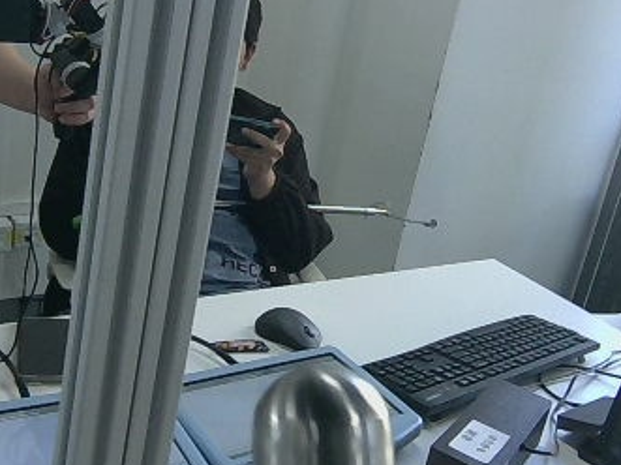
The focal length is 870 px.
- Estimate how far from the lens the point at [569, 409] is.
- 124.5 cm.
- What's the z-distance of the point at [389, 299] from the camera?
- 155.8 cm.
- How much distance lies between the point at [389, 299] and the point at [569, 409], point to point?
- 40.6 cm.
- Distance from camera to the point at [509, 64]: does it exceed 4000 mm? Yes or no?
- No.
